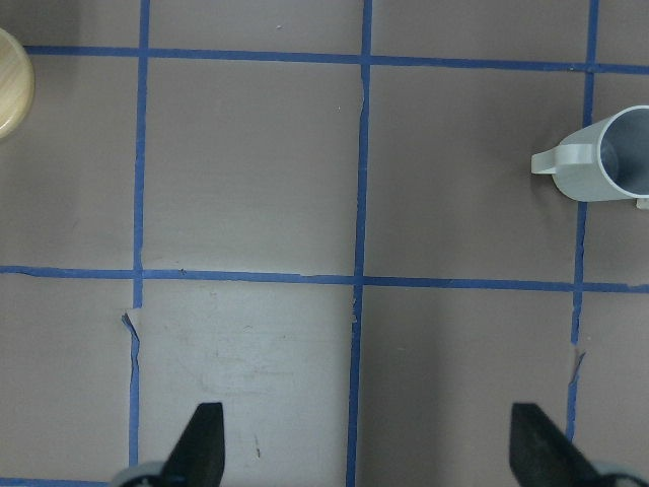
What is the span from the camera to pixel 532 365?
520mm

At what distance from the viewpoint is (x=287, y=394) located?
0.52 m

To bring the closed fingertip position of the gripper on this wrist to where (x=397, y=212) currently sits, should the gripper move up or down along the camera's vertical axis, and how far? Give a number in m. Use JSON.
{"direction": "up", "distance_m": 0.094}

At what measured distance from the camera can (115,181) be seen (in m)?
0.52

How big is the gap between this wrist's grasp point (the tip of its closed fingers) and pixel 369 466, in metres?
0.41

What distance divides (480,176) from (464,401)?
249mm

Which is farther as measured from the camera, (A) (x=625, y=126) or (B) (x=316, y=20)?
(B) (x=316, y=20)

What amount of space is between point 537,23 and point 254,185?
356 millimetres

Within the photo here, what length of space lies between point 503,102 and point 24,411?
630 millimetres

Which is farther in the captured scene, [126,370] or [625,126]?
[126,370]

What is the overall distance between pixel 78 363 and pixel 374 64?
1.522ft

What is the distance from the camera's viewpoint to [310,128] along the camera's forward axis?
1.686 feet

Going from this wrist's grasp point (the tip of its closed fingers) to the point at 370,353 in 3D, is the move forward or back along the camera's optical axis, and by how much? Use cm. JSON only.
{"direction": "forward", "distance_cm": 36.0}

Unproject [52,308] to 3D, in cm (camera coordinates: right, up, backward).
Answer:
(-30.4, -7.0, -52.0)

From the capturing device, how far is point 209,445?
129 millimetres

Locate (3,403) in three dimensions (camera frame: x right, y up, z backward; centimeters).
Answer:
(-36.2, -17.6, -52.2)

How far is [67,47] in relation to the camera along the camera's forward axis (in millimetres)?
512

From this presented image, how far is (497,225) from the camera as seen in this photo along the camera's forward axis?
51.6 centimetres

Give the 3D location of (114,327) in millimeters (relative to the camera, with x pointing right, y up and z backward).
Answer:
(-236, -90, -520)

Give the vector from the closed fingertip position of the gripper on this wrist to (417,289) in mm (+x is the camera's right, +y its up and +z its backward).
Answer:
(87, 9, -358)

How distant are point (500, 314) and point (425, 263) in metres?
0.10

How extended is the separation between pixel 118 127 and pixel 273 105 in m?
0.17

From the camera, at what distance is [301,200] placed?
516 millimetres

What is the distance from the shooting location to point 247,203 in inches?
20.34
